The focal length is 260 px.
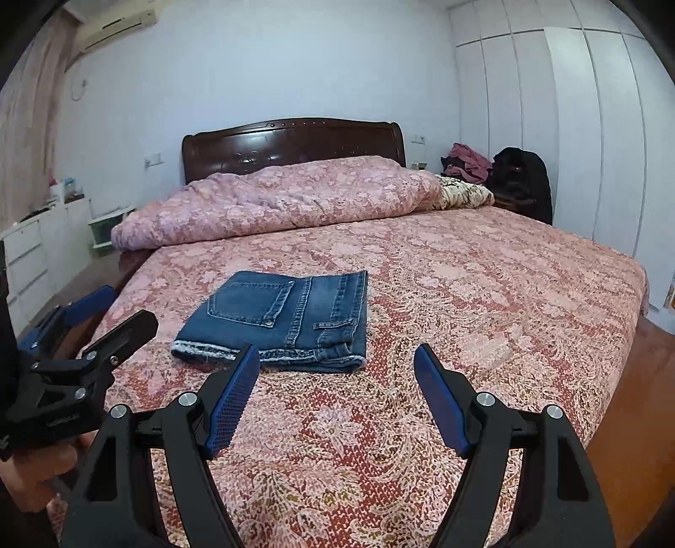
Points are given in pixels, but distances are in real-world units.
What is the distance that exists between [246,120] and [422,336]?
200.1 centimetres

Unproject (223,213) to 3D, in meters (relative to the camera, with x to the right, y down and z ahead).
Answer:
(-0.406, -0.251, 0.849)

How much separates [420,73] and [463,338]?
9.187 feet

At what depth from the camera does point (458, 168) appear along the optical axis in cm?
210.9

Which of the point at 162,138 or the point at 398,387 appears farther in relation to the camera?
the point at 162,138

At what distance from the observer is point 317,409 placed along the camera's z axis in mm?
256

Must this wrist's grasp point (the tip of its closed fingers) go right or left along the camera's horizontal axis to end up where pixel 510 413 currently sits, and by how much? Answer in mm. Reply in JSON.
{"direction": "right", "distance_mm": 57}

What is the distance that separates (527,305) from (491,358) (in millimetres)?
200

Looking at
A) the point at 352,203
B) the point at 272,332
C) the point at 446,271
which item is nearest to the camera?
the point at 272,332

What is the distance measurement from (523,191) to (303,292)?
2.023 m

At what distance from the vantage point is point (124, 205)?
145.8cm

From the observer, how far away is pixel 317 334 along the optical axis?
1.102 feet

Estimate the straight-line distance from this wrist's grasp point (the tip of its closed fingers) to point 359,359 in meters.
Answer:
0.177

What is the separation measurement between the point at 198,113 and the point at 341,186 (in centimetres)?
134.4

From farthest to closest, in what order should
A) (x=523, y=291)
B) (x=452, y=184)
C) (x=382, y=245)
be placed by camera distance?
(x=452, y=184) > (x=382, y=245) > (x=523, y=291)

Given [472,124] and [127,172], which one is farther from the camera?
[472,124]

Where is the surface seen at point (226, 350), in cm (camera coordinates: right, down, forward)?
(-14.2, 8.6, 30.5)

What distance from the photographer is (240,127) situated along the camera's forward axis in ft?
5.210

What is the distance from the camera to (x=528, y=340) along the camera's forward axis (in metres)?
0.314

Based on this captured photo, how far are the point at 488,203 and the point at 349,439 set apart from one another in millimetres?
1564

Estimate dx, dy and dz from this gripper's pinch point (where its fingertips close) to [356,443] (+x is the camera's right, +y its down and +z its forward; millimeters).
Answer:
(17, 117, 85)

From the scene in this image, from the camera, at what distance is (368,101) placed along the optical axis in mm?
1897

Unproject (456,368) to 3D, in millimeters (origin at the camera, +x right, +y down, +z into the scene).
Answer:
(150, 108, 291)

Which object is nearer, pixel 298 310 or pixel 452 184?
pixel 298 310

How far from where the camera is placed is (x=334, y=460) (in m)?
0.200

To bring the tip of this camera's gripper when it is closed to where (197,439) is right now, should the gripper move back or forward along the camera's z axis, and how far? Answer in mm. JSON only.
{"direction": "back", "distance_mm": 69}

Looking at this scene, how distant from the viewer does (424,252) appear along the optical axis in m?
0.661
